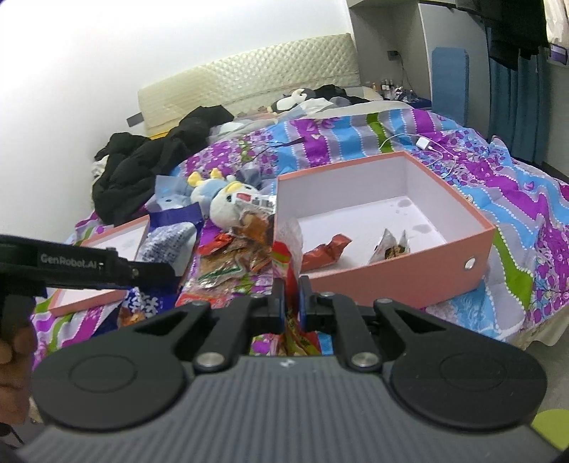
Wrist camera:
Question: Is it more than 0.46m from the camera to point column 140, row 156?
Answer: yes

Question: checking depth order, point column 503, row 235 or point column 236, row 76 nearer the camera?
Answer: Point column 503, row 235.

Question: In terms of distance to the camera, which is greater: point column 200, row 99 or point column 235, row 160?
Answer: Point column 200, row 99 is deeper.

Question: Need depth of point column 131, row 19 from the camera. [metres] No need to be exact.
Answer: Roughly 1.5m from the viewpoint.

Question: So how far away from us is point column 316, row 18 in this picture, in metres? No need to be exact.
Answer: I'd say 1.7m.

